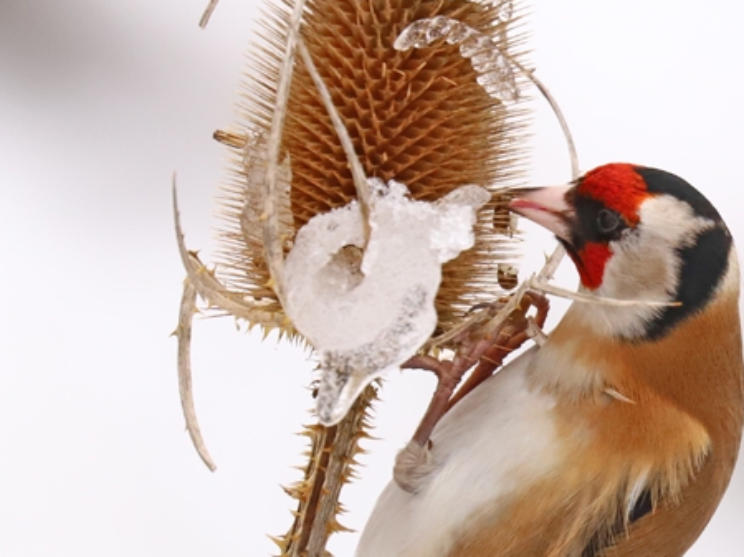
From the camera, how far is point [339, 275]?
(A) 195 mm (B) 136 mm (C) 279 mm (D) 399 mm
(C)
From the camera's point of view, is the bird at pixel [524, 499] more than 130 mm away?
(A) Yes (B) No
(A)
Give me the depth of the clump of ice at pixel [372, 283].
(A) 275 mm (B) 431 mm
(A)
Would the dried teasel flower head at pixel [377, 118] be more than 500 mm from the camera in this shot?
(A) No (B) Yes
(A)
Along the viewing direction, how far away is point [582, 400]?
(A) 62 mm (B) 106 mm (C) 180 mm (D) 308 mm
(D)
